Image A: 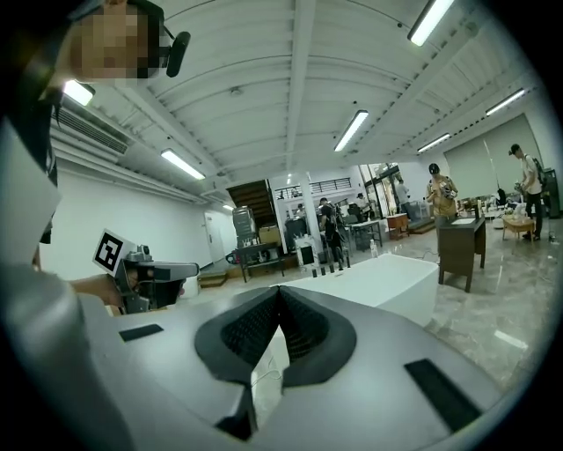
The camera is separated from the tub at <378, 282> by eighty-nine centimetres.
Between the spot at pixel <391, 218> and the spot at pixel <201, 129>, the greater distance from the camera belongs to the spot at pixel <391, 218>.
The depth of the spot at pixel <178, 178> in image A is two hundred eighty-one centimetres.
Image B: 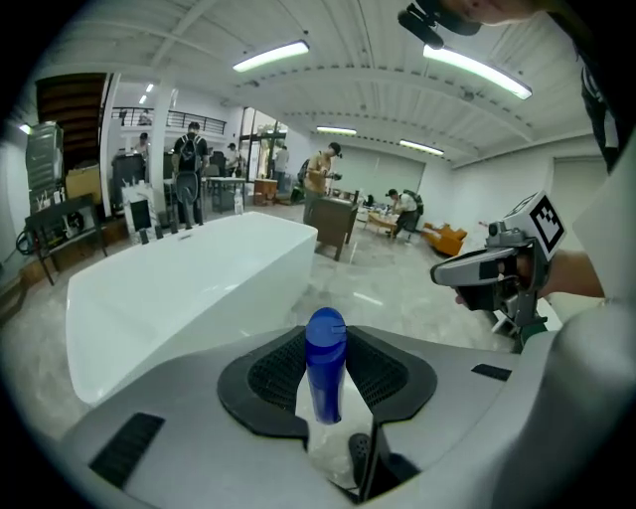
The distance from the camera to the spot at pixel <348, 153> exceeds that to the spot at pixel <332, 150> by two hundred seventy-six centimetres.
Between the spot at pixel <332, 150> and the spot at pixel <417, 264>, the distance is two hundred forty-one centimetres.
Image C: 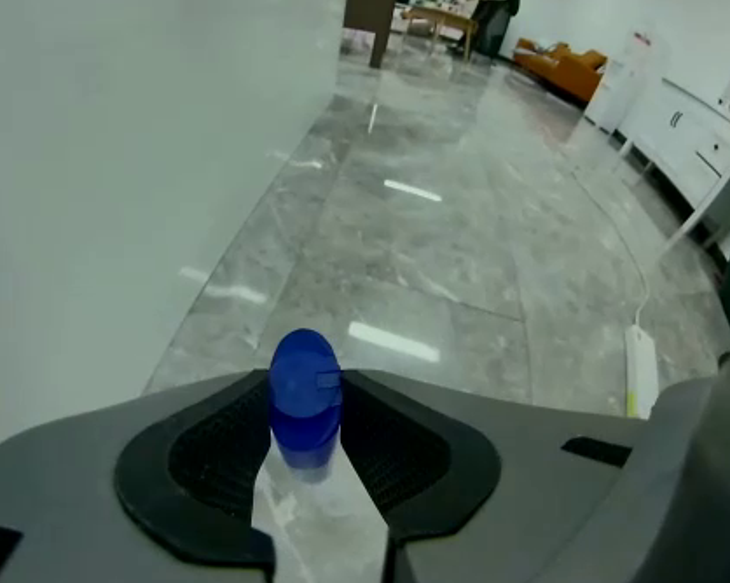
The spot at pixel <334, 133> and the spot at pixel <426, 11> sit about two hundred seventy-one centimetres from each other.
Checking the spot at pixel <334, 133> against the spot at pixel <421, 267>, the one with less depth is the spot at pixel <421, 267>.
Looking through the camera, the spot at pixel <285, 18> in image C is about twenty-seven centimetres away.
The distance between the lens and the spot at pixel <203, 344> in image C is thirty-one centimetres.
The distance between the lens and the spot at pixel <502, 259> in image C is fifty-four centimetres.
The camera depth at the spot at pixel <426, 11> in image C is one hundred eighty-three centimetres.
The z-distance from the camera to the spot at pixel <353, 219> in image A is four hundred twenty-two centimetres.
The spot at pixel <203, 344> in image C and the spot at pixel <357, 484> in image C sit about twenty-six centimetres from each other.
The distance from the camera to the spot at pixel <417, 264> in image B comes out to two hundred forty-three centimetres.
